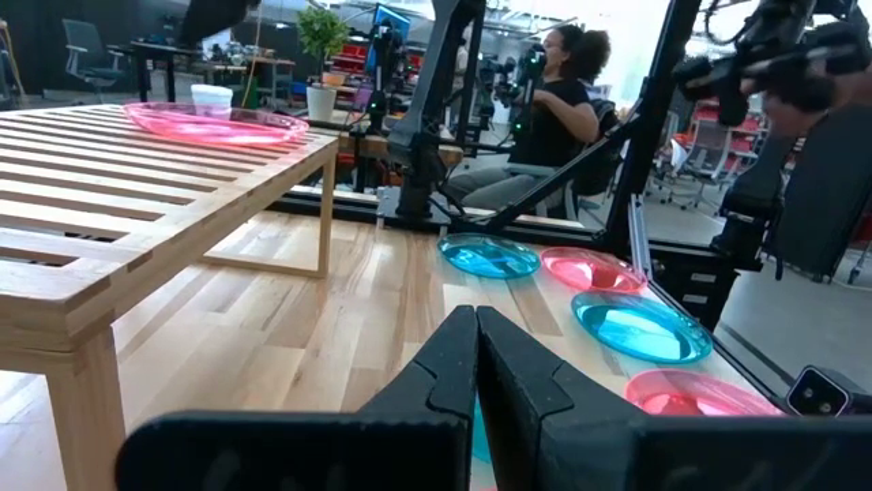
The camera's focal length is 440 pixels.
[INFO] fingertip offset to the pink plate at (220, 127): 20.6 centimeters left, 2.4 centimeters up and 30.6 centimeters forward
